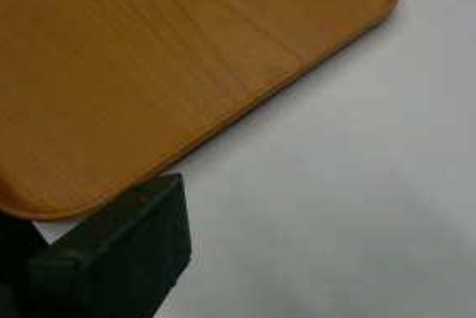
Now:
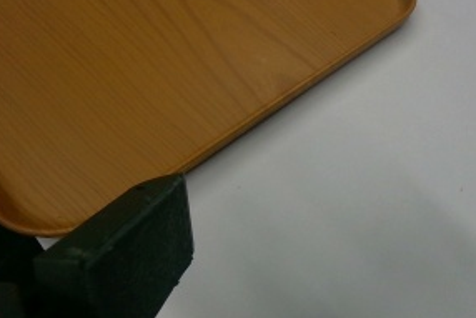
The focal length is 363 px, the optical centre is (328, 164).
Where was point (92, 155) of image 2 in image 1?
[86, 144]
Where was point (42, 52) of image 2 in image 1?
[35, 46]
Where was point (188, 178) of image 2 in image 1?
[182, 168]
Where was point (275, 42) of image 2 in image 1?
[263, 35]
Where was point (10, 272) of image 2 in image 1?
[9, 255]
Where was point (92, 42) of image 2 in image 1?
[84, 36]
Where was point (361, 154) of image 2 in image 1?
[348, 140]
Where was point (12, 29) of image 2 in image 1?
[4, 23]
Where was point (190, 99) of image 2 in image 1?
[181, 89]
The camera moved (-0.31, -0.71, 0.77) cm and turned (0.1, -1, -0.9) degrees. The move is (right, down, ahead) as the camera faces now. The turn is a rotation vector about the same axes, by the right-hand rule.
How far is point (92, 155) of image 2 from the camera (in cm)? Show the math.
Match in image 1: (86, 144)
Lens distortion: small
Without the rotation = (86, 144) rotated by (-0.1, 1, 0.9) degrees = (95, 141)
Shift in y = 141 - 155 = -14 px
Pixels from centre = 141 - 164 = -23 px
Depth = (focal length * move down - pixels from centre * move ahead) / shift = (363 * (-0.71) - (-23) * 0.77) / (-14) = (-257.73 - (-17.71)) / (-14) = -240.02 / (-14) = 17.1 cm
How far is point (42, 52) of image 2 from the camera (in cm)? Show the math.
Match in image 1: (35, 46)
Lens distortion: small
Without the rotation = (35, 46) rotated by (-0.1, 1, 0.9) degrees = (47, 44)
Shift in y = 44 - 52 = -8 px, too small to triangulate
Depth by eye ≈ 19.9 cm
